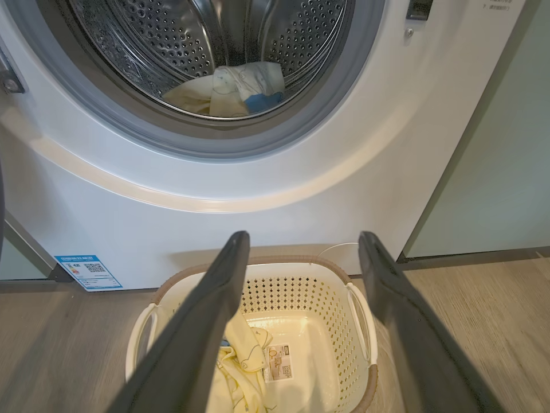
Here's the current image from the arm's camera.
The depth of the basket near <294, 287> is 488mm.
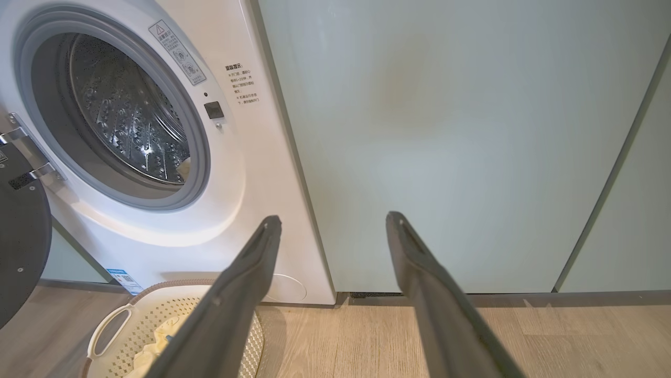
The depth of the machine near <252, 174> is 391mm.
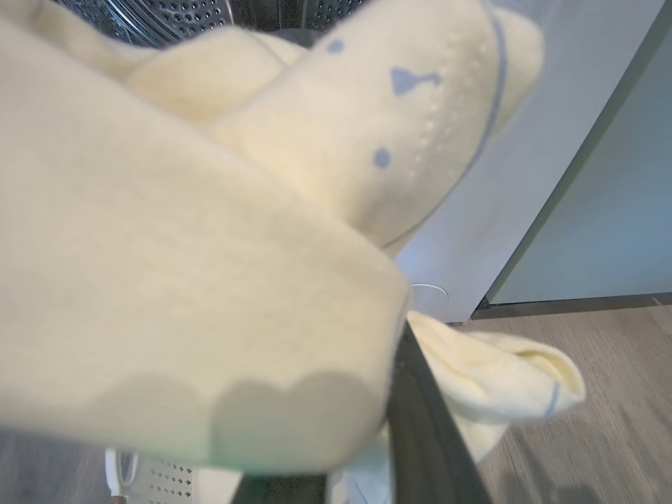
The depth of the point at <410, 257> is 388mm.
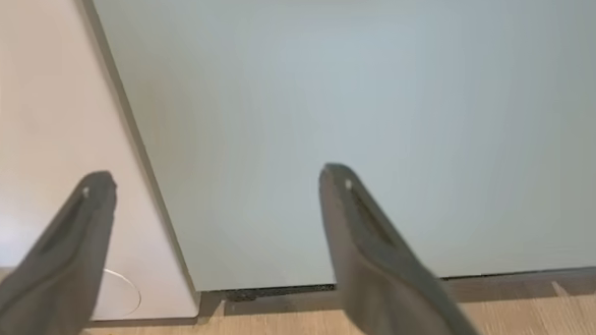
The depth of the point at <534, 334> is 594mm.
